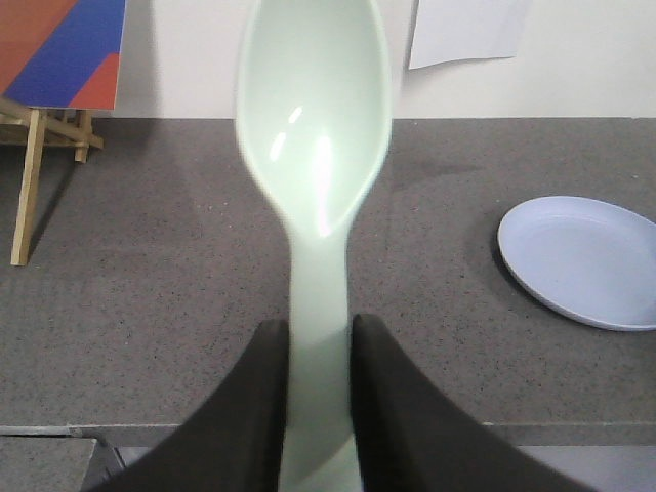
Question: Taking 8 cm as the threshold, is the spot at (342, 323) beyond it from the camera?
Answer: Yep.

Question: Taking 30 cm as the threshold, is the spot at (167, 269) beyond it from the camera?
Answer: Yep.

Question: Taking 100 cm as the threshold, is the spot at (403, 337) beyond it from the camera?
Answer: Nope.

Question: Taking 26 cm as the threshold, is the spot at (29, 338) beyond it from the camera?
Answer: Yep.

